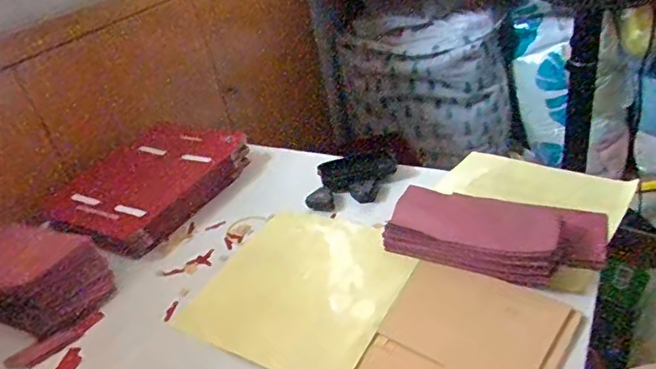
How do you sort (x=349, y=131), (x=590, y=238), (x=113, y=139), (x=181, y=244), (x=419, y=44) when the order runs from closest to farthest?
(x=590, y=238)
(x=181, y=244)
(x=113, y=139)
(x=419, y=44)
(x=349, y=131)

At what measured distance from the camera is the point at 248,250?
64.5cm

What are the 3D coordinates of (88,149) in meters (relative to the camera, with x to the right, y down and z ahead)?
(-0.376, -0.055, 0.798)

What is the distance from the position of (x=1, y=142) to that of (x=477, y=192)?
676 mm

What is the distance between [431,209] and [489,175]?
0.15 metres

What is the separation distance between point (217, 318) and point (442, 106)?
110.0cm

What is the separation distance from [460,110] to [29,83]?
3.645ft

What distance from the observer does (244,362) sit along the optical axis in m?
0.50

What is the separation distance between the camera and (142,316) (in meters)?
0.57

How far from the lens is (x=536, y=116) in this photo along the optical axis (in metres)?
1.49

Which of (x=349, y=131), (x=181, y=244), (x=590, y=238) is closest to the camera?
(x=590, y=238)

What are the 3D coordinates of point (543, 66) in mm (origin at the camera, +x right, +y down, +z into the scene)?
(587, -323, 1393)

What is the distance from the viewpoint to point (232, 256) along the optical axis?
0.64m

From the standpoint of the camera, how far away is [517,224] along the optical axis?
0.58m

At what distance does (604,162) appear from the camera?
147.0 centimetres

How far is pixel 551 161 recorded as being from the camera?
60.82 inches

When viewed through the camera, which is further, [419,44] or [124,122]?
[419,44]

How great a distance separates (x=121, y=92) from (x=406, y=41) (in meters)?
0.82

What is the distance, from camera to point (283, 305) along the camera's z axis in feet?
1.85

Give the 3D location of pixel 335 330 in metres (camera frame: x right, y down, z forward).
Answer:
(0.008, 0.147, 0.516)

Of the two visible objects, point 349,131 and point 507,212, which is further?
point 349,131

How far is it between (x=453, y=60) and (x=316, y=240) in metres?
0.91
